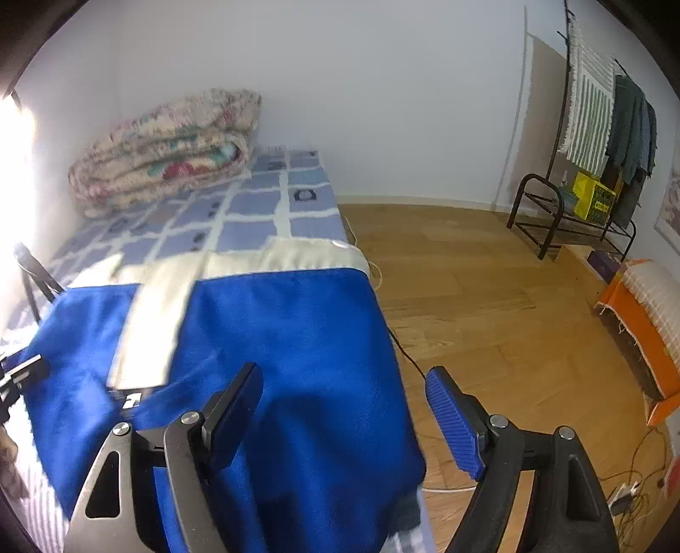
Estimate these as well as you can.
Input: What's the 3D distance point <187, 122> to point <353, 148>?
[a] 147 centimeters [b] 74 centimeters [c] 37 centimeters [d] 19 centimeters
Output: [b] 74 centimeters
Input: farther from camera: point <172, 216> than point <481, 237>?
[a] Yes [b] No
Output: [b] No
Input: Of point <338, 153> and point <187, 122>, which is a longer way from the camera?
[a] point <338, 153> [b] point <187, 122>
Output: [a] point <338, 153>
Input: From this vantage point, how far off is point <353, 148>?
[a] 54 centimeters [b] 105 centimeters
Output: [b] 105 centimeters
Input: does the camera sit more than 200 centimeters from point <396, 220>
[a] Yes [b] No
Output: [b] No
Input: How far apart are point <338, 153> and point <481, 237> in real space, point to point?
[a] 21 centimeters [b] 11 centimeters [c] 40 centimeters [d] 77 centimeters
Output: [d] 77 centimeters
